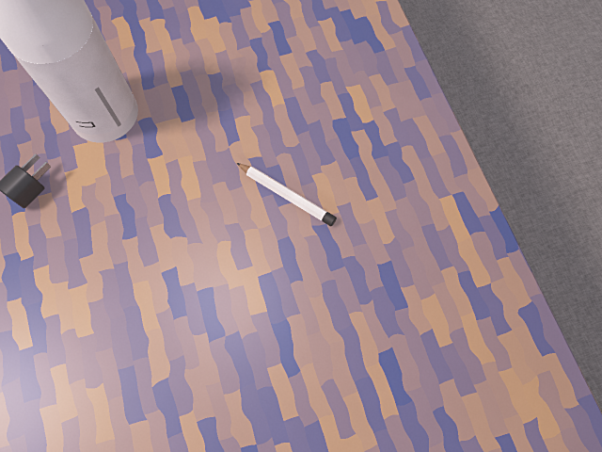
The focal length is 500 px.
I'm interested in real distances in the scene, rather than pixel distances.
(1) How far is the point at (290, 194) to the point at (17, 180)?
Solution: 229 mm
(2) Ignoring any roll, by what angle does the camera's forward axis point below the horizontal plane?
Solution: 71 degrees
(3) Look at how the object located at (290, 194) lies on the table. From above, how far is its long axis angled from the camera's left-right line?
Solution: 33 degrees
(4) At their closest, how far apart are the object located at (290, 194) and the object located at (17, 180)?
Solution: 162 mm
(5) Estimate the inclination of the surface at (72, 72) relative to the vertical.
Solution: 0 degrees
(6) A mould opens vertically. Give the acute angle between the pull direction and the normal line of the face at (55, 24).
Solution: 64 degrees
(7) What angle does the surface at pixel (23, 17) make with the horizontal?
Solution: 64 degrees
